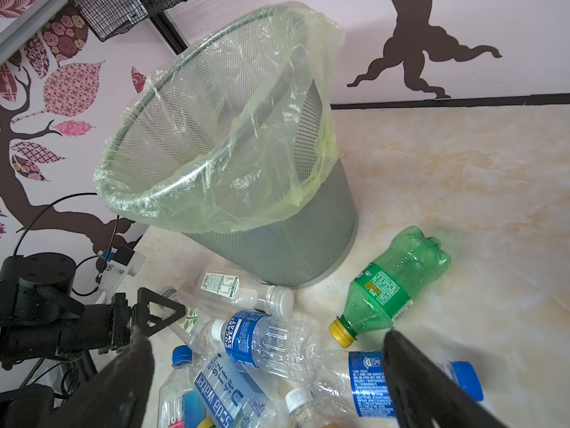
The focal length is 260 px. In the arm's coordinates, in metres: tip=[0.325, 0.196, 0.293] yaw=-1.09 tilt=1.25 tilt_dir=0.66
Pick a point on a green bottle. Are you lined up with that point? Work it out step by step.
Green bottle: at (393, 280)
Going straight down, the gripper lands at: (377, 408)
Error right in the image ≈ 0.050 m
Error up in the image ≈ 0.104 m
Image right, in the arm's axes = (cos(yaw), sin(yaw)) = (cos(-1.09), sin(-1.09)) = (0.462, -0.887)
Image up, in the arm's axes = (-sin(yaw), cos(yaw)) = (0.887, 0.462)
Move = error right × image right + error up × image up = 0.050 × (0.462, -0.887) + 0.104 × (0.887, 0.462) = (0.115, 0.004) m
Target = tip + move = (0.325, 0.196) + (0.115, 0.004) = (0.440, 0.200) m
Distance to move = √(0.115² + 0.004²) = 0.115 m
Lined up (within 0.02 m)? 0.115 ≥ 0.02, so no
